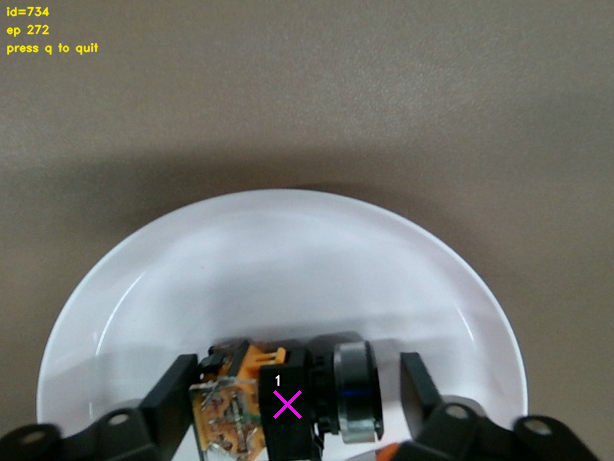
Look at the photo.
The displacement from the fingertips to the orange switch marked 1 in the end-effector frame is 2 mm to the left, 0 mm down and 29 mm back.
